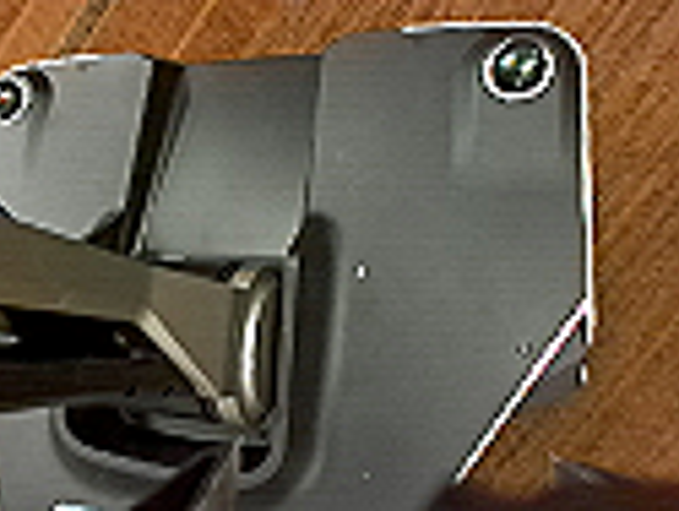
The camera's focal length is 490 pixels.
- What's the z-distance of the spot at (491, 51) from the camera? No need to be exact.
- 43 cm
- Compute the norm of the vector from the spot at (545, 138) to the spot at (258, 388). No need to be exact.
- 31 cm
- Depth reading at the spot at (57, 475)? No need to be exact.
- 43 cm
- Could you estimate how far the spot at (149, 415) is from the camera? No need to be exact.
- 41 cm
